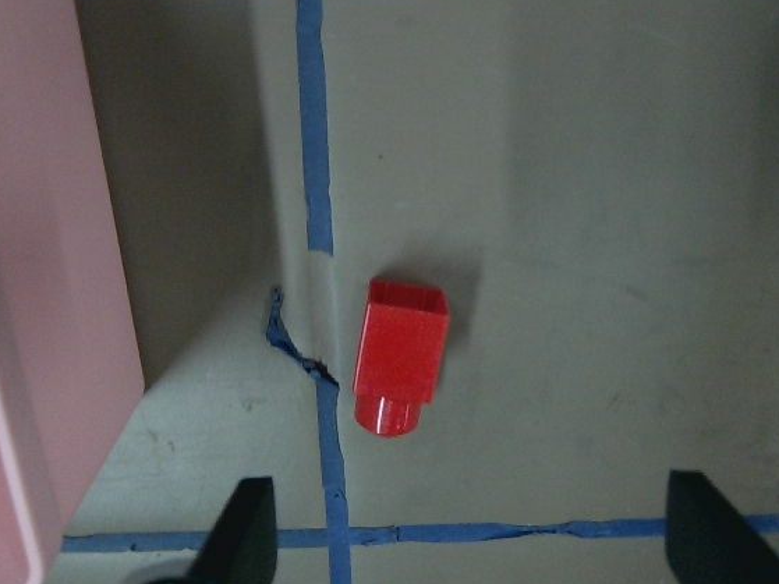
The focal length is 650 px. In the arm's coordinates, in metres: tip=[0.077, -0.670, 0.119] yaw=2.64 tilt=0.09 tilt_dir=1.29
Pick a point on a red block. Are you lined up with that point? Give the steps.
Red block: pixel (409, 317)
Where the gripper would land: (446, 363)
Gap right in the picture ≈ -0.014 m
Gap up in the picture ≈ 0.019 m
Picture right, in the arm's axes = (cos(yaw), sin(yaw)) = (cos(2.64), sin(2.64)) = (-0.877, 0.481)
Picture up, in the arm's axes = (-sin(yaw), cos(yaw)) = (-0.481, -0.877)
Move = gap right × picture right + gap up × picture up = -0.014 × (-0.877, 0.481) + 0.019 × (-0.481, -0.877) = (0.003, -0.023) m
Goal = tip + move = (0.077, -0.670) + (0.003, -0.023) = (0.080, -0.693) m
Length of the move = √(0.003² + (-0.023)²) = 0.023 m
Lined up (within 0.02 m)? 0.023 ≥ 0.02, so no
